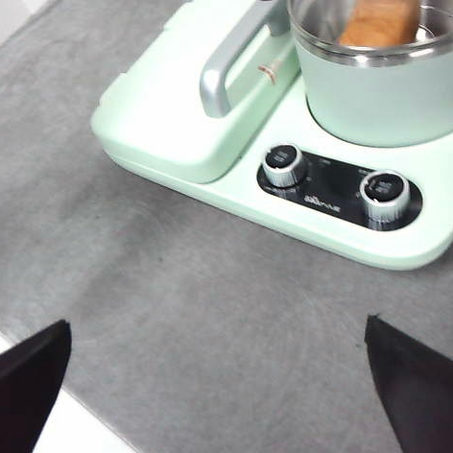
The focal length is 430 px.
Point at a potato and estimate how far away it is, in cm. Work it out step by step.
Location: (380, 21)
Endpoints: (346, 23), (417, 23)
Size in the image = 417 - 346 = 71 px
Real size: about 5.4 cm
Distance = focal length * real size / size in the image = 430 * 5.4 / 71 = 32.7 cm
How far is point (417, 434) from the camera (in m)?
0.096
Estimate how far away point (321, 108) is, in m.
0.359
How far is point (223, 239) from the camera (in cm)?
42.1
